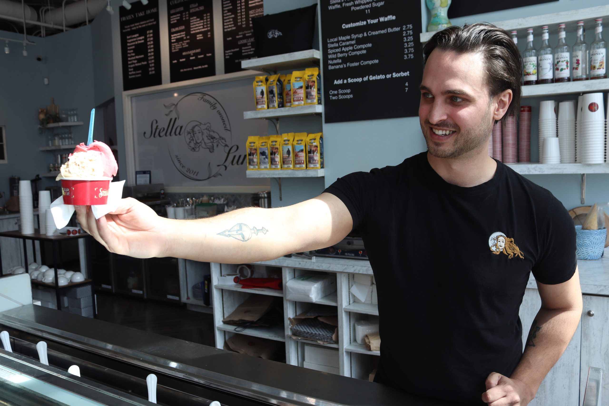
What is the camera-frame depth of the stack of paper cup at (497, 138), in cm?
257.8
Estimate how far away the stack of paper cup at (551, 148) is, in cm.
239.5
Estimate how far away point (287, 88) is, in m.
3.107
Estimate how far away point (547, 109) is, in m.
2.449
